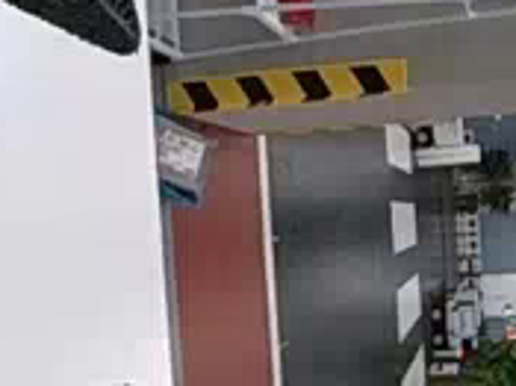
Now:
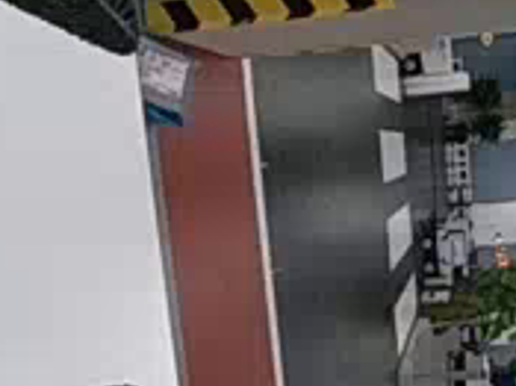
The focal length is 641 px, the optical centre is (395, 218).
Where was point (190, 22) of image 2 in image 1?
[209, 102]
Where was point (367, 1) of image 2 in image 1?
[381, 86]
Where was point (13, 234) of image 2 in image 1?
[23, 380]
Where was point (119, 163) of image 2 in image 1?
[132, 292]
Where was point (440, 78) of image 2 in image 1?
[452, 149]
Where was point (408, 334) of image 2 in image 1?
out of view
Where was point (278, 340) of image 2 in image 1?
out of view
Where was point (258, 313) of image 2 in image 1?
out of view
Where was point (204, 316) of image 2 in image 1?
out of view
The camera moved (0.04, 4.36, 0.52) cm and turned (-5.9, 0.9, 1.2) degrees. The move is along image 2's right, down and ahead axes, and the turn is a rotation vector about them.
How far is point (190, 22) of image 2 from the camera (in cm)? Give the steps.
In image 1: (209, 102)
Lens distortion: small
With the camera's turn undone = (209, 102) rotated by (5.9, -0.9, -1.2) degrees = (190, 36)
Disparity in y = 36 − 22 = 14 px
Pixels from centre = 36 − 218 = -182 px
Depth = (focal length × move down − pixels from centre × move ahead) ÷ disparity = (641 × 4.36 − (-182) × 0.52) ÷ 14 = (2794.76 − (-94.64)) ÷ 14 = 2889.4 ÷ 14 = 206.4 cm
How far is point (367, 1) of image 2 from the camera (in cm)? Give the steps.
In image 1: (381, 86)
Lens distortion: small
With the camera's turn undone = (381, 86) rotated by (5.9, -0.9, -1.2) degrees = (367, 16)
Disparity in y = 16 − 1 = 15 px
Pixels from centre = 16 − 218 = -202 px
Depth = (focal length × move down − pixels from centre × move ahead) ÷ disparity = (641 × 4.36 − (-202) × 0.52) ÷ 15 = (2794.76 − (-105.04)) ÷ 15 = 2899.8 ÷ 15 = 193.3 cm
